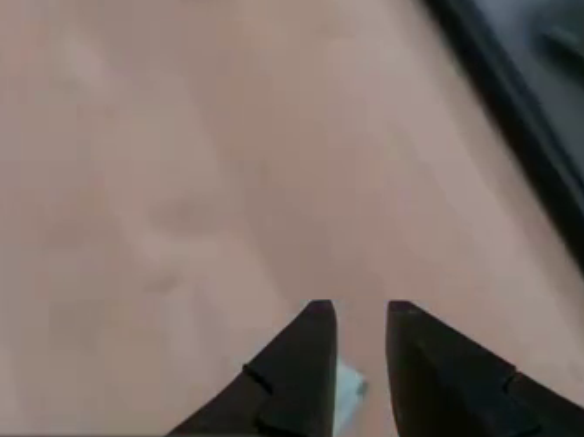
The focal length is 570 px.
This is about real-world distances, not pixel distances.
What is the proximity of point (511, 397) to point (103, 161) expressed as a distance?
18.8cm

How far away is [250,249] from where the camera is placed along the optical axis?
22.5cm

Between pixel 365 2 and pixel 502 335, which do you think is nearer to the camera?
pixel 502 335

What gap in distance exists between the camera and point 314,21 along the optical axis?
0.975 feet

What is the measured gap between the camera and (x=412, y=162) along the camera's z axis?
277 mm

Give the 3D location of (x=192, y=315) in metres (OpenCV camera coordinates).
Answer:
(-0.036, 0.035, 0.205)

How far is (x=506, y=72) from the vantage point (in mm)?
316

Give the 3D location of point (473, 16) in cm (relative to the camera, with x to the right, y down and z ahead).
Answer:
(10.6, -11.8, 32.8)

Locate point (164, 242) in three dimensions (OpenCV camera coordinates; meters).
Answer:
(-0.048, 0.009, 0.215)

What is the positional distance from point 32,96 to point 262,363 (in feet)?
0.615

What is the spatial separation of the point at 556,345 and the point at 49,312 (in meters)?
0.216

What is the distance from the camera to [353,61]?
0.964 feet

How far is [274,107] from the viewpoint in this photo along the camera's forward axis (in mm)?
262

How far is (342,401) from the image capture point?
0.210 metres

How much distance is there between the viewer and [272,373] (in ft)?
0.241

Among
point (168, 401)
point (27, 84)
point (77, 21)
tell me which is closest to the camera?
point (168, 401)

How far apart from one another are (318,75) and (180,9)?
7.3 centimetres

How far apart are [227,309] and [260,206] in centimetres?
4.7

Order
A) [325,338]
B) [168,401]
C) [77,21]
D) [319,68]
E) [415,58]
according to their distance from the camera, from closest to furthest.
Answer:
1. [325,338]
2. [168,401]
3. [77,21]
4. [319,68]
5. [415,58]

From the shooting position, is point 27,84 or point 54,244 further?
point 27,84

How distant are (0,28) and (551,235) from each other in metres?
0.274

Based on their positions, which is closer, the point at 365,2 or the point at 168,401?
the point at 168,401

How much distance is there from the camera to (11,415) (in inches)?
6.78
